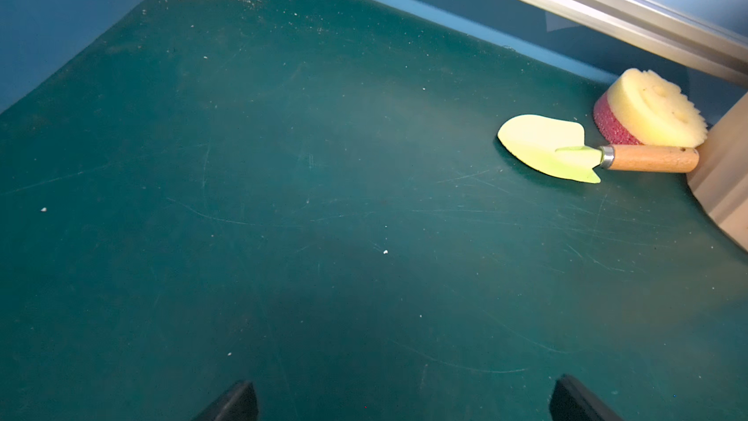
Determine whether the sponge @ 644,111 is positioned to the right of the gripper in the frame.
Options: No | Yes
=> Yes
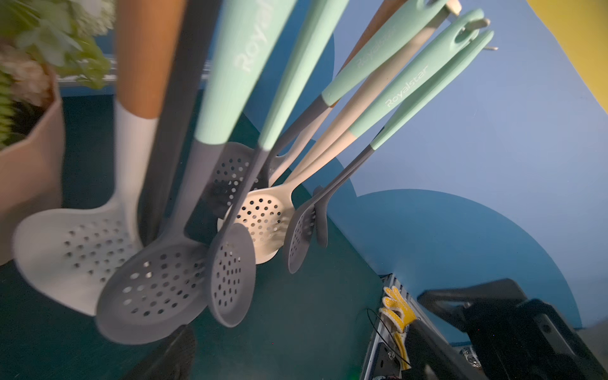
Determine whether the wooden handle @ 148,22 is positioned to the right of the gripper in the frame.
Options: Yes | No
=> No
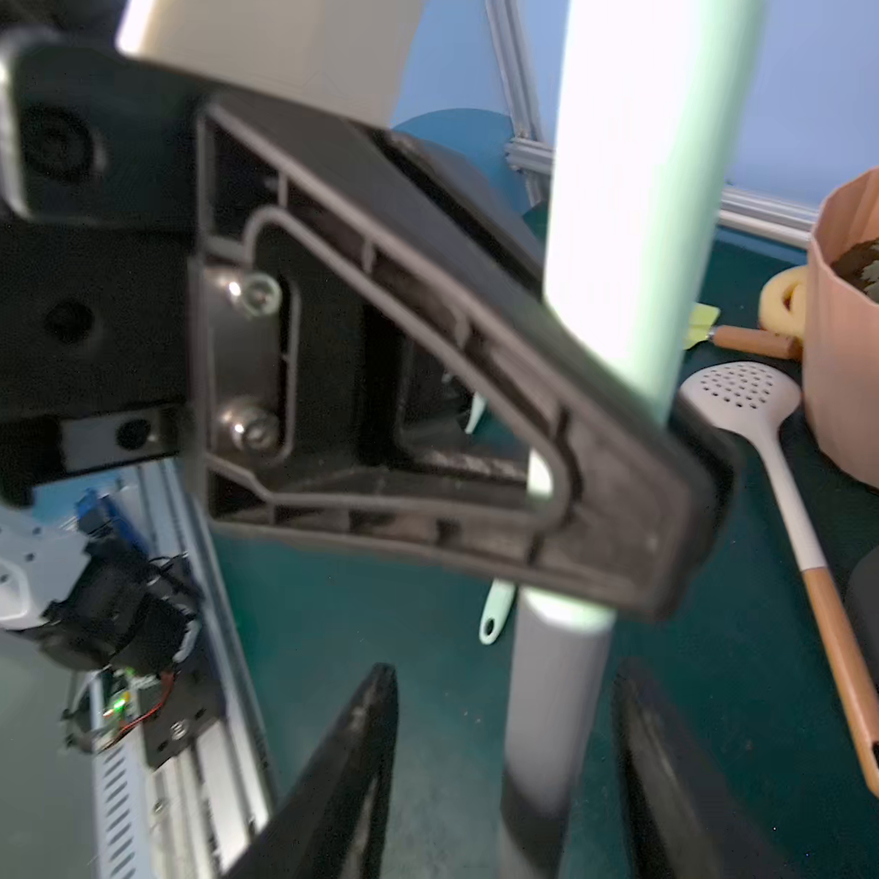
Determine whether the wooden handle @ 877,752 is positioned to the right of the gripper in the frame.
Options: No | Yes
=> Yes
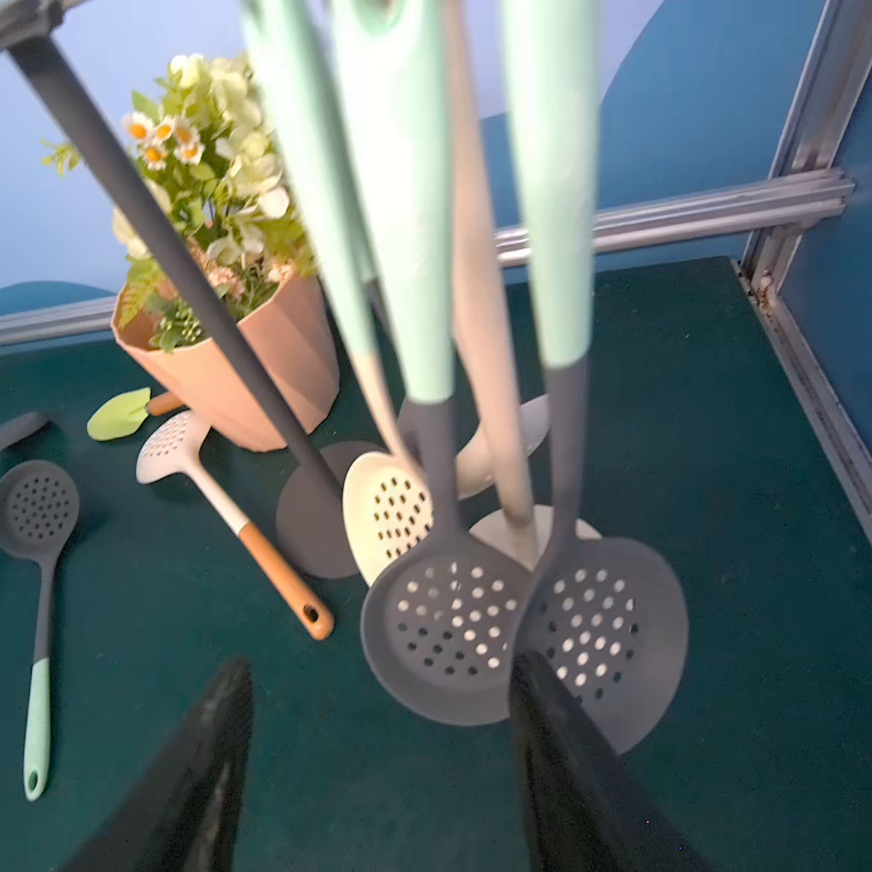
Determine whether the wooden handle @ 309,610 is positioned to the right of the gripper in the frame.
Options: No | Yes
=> No
